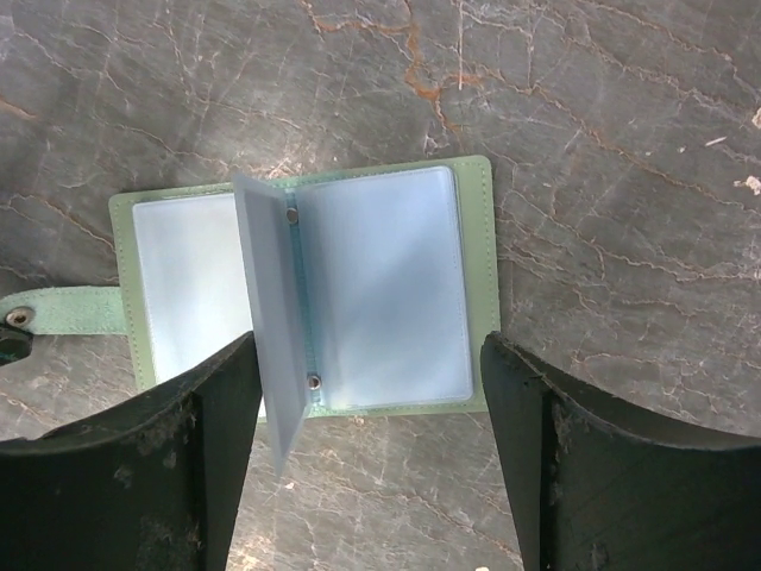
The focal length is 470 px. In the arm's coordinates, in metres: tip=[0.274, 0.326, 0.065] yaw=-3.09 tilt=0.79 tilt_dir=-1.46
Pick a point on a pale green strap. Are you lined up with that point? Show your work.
Pale green strap: pixel (86, 309)
Going straight down, the gripper lands at: (378, 319)
Gap right in the picture ~ -0.132 m
Gap up in the picture ~ 0.003 m
Picture right, in the arm's axes = (cos(yaw), sin(yaw)) = (cos(-3.09), sin(-3.09)) = (-0.999, -0.052)
Picture up, in the arm's axes = (-sin(yaw), cos(yaw)) = (0.052, -0.999)
Move = gap right * picture right + gap up * picture up = -0.132 * (-0.999, -0.052) + 0.003 * (0.052, -0.999) = (0.132, 0.004) m
New position = tip + move = (0.274, 0.326) + (0.132, 0.004) = (0.406, 0.330) m
Distance to move = sqrt(0.132**2 + 0.004**2) = 0.132 m
Lined up (within 0.02 m)? 0.132 >= 0.02, so no
